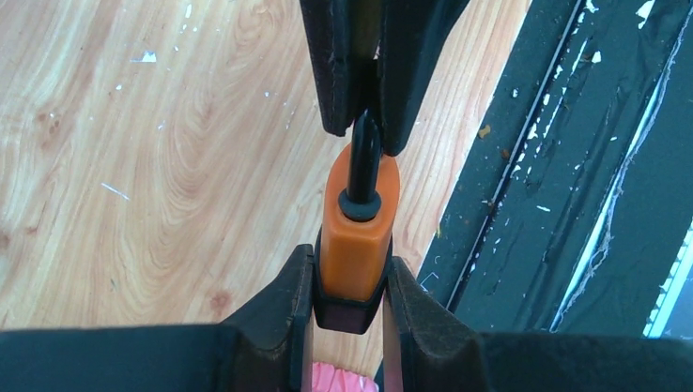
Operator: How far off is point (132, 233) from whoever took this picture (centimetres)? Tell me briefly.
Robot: Point (132, 233) has a depth from the camera of 27.9 cm.
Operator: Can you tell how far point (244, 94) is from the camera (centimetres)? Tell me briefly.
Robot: Point (244, 94) lies at roughly 27.6 cm from the camera.
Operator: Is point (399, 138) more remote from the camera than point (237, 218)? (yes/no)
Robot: No
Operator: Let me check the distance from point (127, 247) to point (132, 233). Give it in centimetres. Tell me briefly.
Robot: Measured in 3D, the distance from point (127, 247) to point (132, 233) is 1.0 cm.
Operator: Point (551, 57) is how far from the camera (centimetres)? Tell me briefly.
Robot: Point (551, 57) lies at roughly 26.6 cm from the camera.
